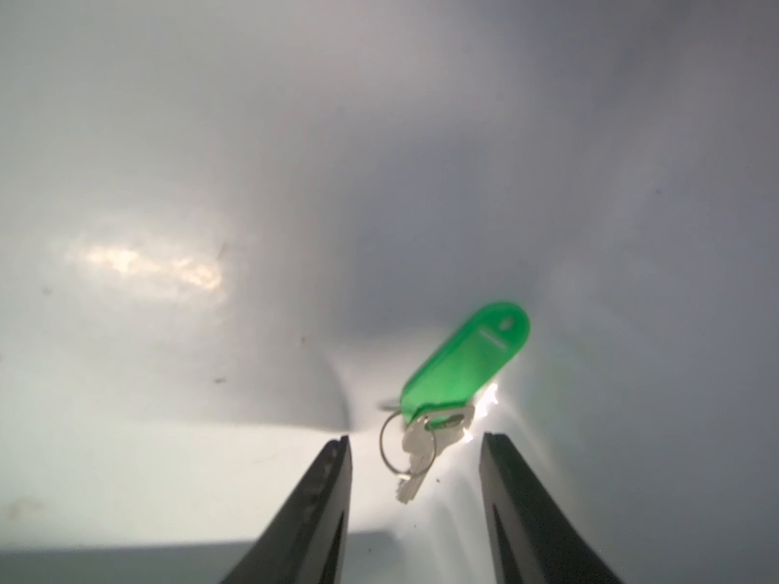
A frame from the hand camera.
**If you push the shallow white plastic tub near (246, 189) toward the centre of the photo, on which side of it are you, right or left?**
left

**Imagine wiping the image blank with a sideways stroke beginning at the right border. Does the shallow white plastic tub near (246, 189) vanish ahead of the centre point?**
no

